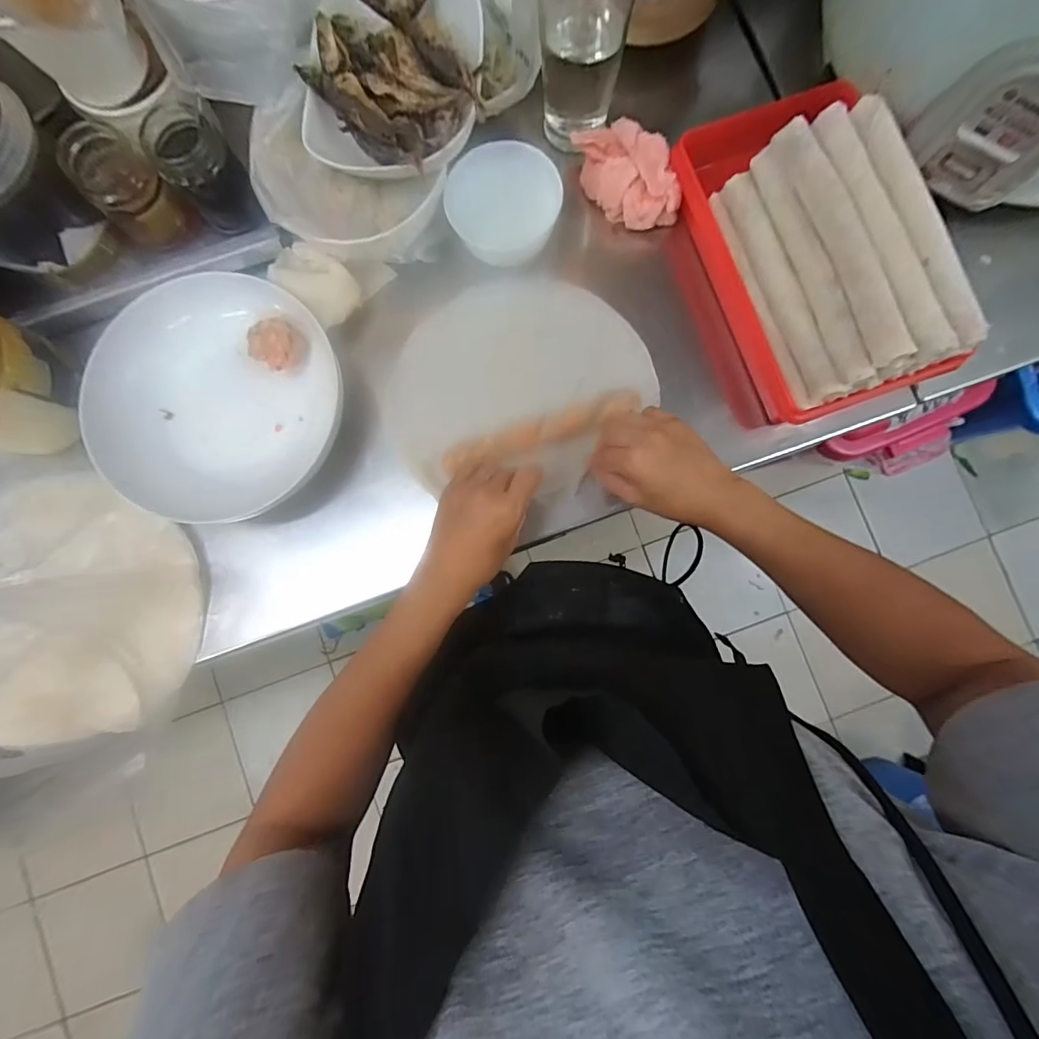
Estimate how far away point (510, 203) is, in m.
0.417
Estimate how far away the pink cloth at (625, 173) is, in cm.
44.9
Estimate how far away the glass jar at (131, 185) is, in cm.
43.8
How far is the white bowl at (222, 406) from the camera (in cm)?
43.2
